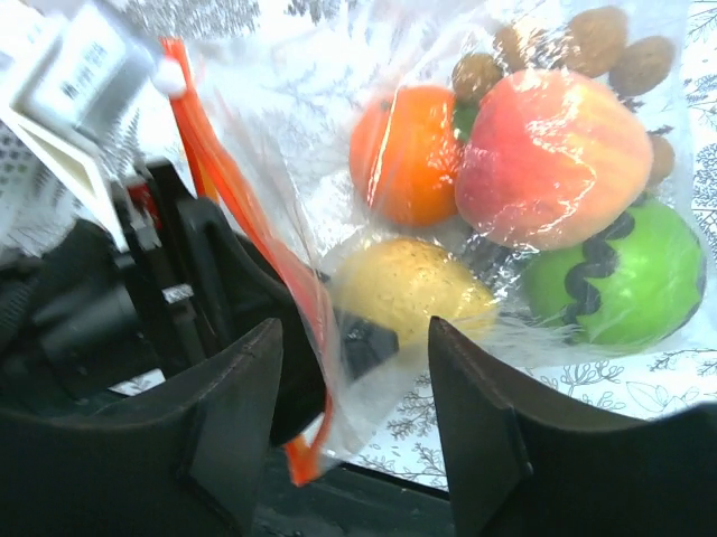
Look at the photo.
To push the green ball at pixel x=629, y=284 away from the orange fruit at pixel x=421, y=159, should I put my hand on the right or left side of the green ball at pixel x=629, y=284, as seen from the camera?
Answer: Left
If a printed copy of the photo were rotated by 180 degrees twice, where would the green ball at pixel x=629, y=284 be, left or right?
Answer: Right
